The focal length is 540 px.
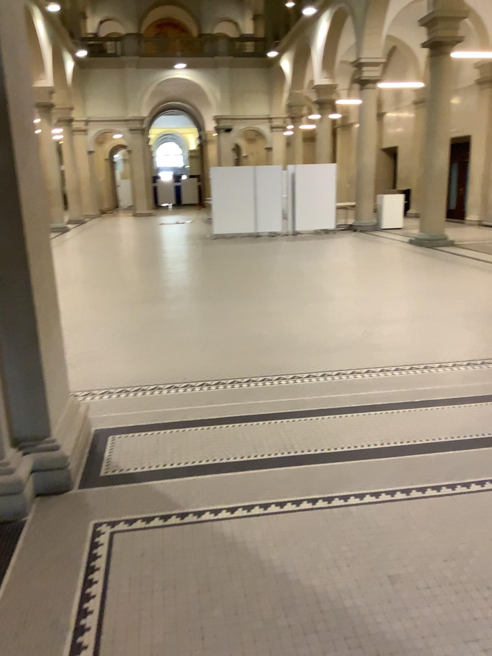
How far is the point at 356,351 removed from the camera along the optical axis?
4.76m

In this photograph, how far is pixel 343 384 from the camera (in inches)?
165

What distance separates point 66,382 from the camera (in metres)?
3.87

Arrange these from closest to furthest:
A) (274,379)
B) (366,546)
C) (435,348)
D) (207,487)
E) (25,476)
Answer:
(366,546)
(25,476)
(207,487)
(274,379)
(435,348)

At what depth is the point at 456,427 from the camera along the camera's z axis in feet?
11.0

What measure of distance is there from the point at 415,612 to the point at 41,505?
1.81m

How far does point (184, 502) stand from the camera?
8.81 feet

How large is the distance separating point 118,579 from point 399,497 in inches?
54.6

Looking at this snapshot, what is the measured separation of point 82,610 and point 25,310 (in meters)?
1.41

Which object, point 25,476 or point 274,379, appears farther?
point 274,379

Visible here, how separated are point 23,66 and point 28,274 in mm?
1022

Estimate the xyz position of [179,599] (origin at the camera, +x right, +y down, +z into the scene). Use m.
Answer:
(-0.25, 1.06, 2.05)

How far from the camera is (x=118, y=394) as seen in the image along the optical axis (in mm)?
4047

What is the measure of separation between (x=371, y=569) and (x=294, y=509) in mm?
505

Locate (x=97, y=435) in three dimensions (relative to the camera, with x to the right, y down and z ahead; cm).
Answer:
(-93, 72, 341)

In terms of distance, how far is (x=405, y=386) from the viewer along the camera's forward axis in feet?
13.4

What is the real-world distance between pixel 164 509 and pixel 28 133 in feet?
6.42

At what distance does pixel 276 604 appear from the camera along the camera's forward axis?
2008 mm

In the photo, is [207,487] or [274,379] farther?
[274,379]

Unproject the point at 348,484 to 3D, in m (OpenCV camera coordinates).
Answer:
(0.54, 0.85, 2.81)

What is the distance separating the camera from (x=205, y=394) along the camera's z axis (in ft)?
13.3

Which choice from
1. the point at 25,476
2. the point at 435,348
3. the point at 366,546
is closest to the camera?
the point at 366,546

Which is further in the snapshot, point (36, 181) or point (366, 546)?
point (36, 181)
